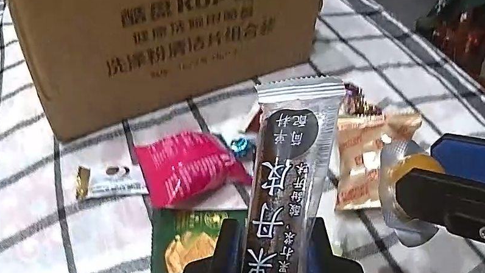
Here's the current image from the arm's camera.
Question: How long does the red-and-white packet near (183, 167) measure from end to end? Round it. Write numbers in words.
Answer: Six centimetres

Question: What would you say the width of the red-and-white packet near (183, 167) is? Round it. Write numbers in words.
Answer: Four centimetres

